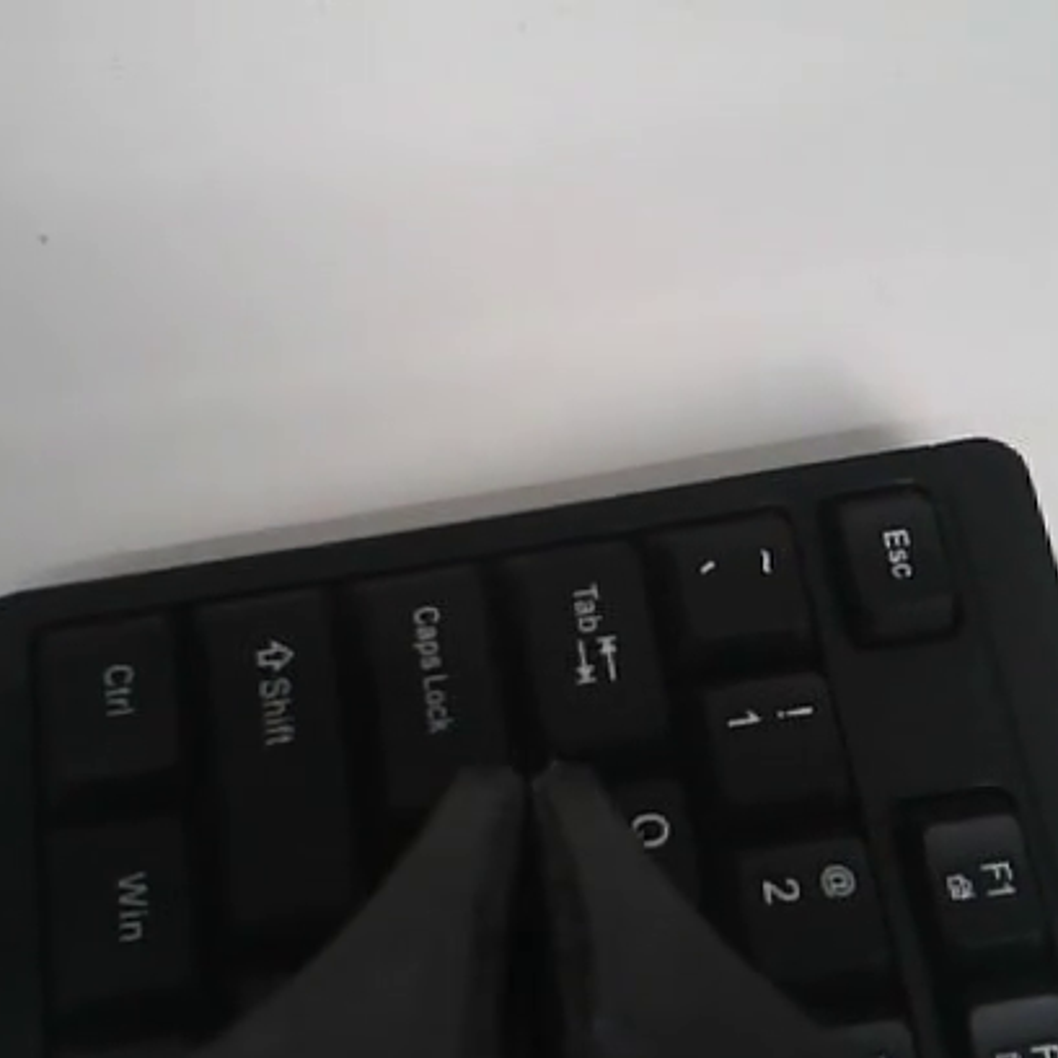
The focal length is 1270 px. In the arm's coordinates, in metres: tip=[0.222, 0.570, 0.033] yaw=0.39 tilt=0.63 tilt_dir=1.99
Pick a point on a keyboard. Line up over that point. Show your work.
Keyboard: at (128, 699)
Going straight down, the gripper lands at: (521, 927)
Gap right in the picture: about -0.047 m
Gap up in the picture: about 0.026 m
Picture right, in the arm's axes = (cos(yaw), sin(yaw)) = (cos(0.39), sin(0.39)) = (0.925, 0.380)
Picture up, in the arm's axes = (-sin(yaw), cos(yaw)) = (-0.380, 0.925)
Move = gap right * picture right + gap up * picture up = -0.047 * (0.925, 0.380) + 0.026 * (-0.380, 0.925) = (-0.053, 0.006) m
Target = tip + move = (0.222, 0.570) + (-0.053, 0.006) = (0.169, 0.576) m
Distance to move = sqrt((-0.053)^2 + 0.006^2) = 0.053 m
Lined up before the move (within 0.02 m)? 0.053 >= 0.02, so no
